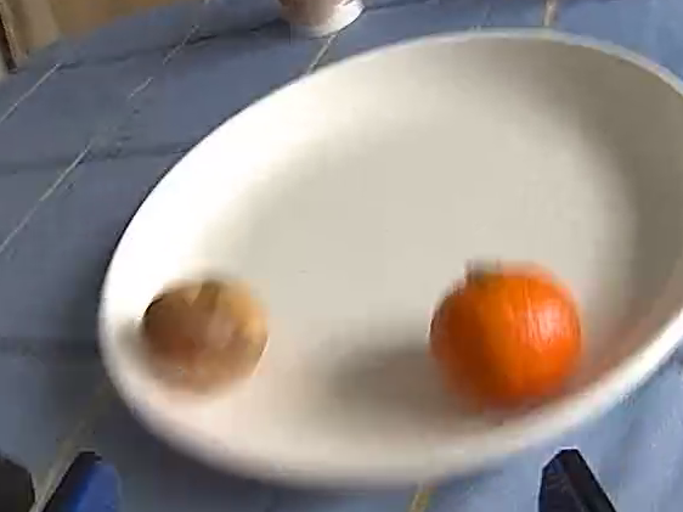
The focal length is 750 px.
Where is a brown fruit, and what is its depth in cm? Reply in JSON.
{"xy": [203, 333], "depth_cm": 25.6}
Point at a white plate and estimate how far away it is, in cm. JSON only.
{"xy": [351, 196], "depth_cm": 35.5}
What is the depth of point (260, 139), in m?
0.380
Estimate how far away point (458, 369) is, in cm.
22.1
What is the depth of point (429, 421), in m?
0.240
